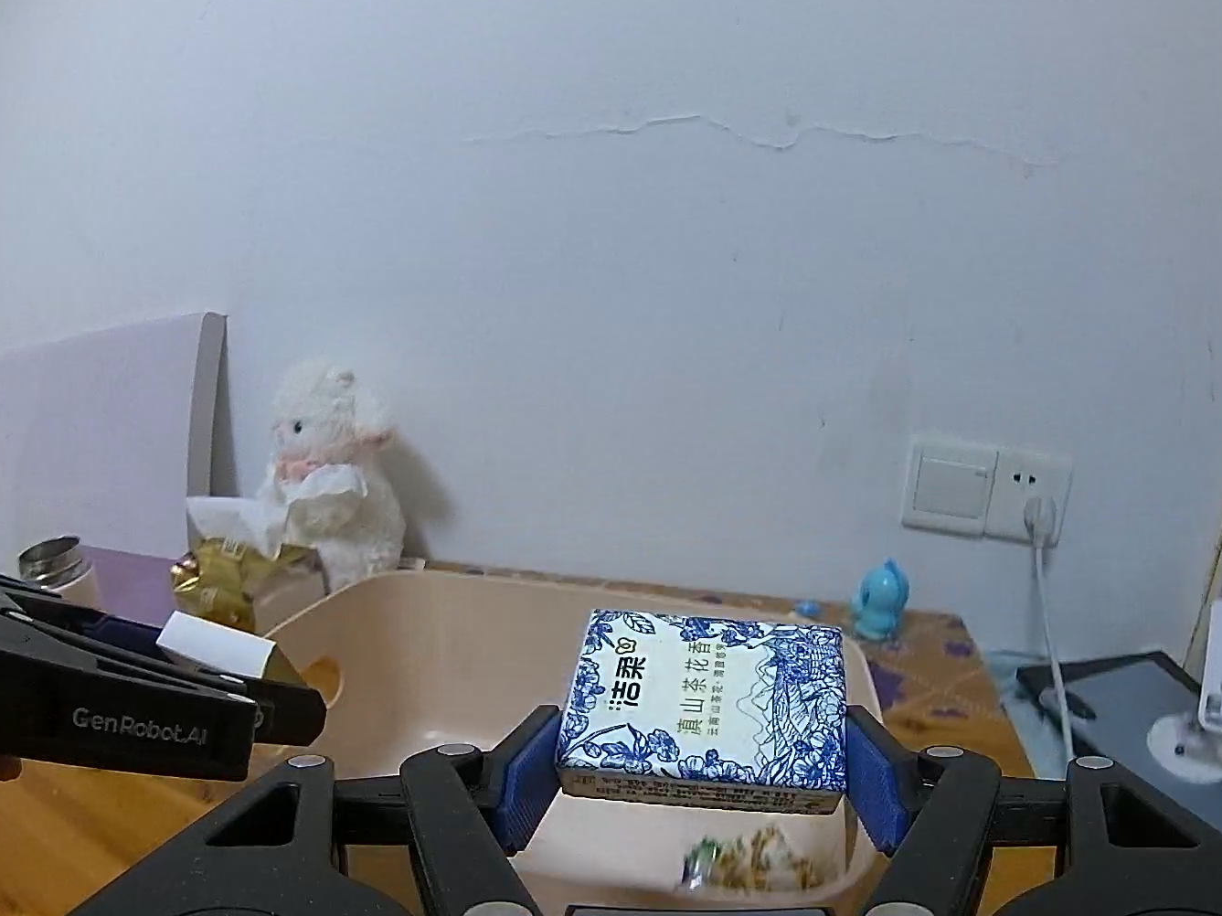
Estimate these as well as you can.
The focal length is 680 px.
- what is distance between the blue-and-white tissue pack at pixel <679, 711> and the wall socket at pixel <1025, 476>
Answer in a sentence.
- The blue-and-white tissue pack at pixel <679, 711> and the wall socket at pixel <1025, 476> are 59.3 centimetres apart.
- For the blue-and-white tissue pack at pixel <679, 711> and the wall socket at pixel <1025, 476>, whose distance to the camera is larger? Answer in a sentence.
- Of the two, the blue-and-white tissue pack at pixel <679, 711> and the wall socket at pixel <1025, 476>, the farther is the wall socket.
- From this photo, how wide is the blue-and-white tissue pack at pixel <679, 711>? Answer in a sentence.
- Width-wise, the blue-and-white tissue pack at pixel <679, 711> comes in at 5.6 centimetres.
